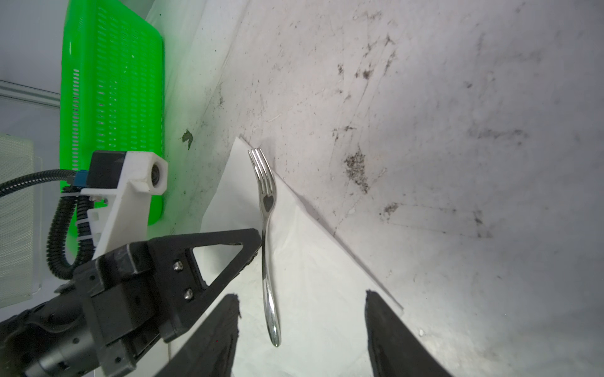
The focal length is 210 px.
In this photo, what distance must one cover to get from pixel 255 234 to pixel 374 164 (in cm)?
11.1

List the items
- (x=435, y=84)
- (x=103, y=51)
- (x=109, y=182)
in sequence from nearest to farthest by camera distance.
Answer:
(x=435, y=84)
(x=109, y=182)
(x=103, y=51)

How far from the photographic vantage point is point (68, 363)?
13.3cm

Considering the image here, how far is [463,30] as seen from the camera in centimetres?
11.3

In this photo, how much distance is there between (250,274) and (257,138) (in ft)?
0.42

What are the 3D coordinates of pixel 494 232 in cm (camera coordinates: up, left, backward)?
(-2.3, -9.7, -10.5)

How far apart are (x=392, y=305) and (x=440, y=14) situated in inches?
6.41

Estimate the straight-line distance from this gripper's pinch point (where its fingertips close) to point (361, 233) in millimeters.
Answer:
70

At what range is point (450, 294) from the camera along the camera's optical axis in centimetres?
11.5

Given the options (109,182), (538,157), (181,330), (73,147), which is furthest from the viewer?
(73,147)

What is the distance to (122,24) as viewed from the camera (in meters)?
0.29

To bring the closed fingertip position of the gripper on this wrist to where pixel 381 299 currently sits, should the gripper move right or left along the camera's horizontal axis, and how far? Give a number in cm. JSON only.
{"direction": "right", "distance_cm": 3.4}

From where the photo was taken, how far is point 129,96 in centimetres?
30.0

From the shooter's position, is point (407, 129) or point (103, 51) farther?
point (103, 51)

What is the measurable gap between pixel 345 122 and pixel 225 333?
0.14 metres

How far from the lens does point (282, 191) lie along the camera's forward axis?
7.44 inches

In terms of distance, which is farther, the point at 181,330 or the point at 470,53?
the point at 181,330

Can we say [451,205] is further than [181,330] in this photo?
No

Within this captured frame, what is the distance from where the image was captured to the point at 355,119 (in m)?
0.15

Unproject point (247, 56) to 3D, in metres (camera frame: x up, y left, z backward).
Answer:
(0.124, 0.053, -0.222)

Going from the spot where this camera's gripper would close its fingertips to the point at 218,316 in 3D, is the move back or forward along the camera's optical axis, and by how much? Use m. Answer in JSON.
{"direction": "back", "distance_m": 0.017}

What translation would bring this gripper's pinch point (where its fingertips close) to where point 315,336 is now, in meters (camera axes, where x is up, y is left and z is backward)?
(-0.062, -0.015, -0.071)

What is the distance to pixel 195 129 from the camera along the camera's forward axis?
28.7 centimetres

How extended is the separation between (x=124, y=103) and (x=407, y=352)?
0.39m

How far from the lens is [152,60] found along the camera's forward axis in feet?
1.08

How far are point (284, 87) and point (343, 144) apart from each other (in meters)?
0.08

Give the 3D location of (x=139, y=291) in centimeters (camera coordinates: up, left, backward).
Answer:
(-6.5, 10.2, -13.6)
